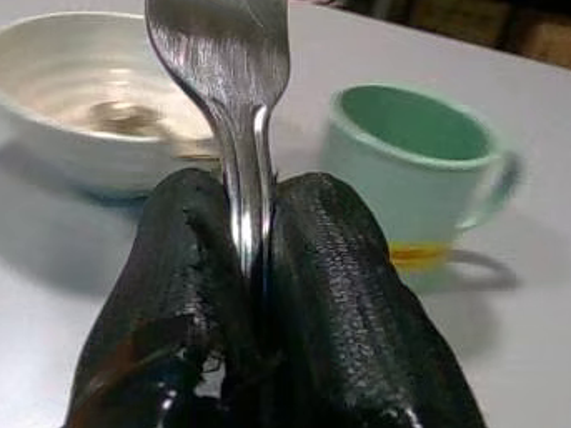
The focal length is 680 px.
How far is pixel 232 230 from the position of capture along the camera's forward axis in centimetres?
8.5

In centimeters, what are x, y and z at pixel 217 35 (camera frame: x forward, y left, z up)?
(11.2, 1.2, 3.0)

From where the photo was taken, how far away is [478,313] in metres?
0.336

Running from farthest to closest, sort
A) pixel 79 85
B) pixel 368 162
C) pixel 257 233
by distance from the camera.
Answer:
pixel 79 85, pixel 368 162, pixel 257 233

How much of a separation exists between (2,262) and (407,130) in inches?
8.14

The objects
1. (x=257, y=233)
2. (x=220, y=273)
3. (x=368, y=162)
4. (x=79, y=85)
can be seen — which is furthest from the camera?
(x=79, y=85)

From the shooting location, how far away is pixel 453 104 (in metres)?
0.347

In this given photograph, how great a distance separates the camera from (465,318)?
33.1cm

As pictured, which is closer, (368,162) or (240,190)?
(240,190)

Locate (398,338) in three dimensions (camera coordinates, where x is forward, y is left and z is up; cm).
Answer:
(6.5, -1.0, -1.1)

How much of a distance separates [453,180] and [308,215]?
229 millimetres

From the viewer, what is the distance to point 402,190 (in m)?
0.298

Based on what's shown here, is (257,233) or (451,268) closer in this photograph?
(257,233)

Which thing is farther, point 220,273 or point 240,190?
point 240,190

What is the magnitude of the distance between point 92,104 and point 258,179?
0.315 m

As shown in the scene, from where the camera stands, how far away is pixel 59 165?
1.009ft

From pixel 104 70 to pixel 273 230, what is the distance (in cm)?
33.9

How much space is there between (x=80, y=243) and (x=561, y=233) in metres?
0.272

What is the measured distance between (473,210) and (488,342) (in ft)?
0.216

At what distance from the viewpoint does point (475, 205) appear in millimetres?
336

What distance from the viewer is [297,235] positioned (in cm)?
7.9

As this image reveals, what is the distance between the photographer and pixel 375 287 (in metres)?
0.070

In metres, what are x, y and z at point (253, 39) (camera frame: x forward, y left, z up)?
(0.115, 0.005, 0.030)
